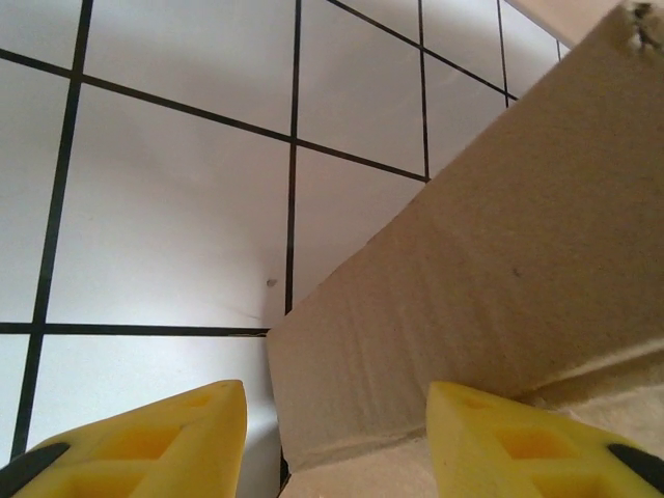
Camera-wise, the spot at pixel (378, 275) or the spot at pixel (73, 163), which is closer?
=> spot at pixel (378, 275)
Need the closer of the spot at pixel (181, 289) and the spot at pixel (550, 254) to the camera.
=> spot at pixel (550, 254)
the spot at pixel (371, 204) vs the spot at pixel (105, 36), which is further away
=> spot at pixel (371, 204)
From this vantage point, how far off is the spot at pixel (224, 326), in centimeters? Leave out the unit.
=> 18.1
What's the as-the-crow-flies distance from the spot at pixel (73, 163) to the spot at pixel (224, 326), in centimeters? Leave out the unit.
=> 8.9
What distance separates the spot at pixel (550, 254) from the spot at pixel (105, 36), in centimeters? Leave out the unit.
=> 19.1
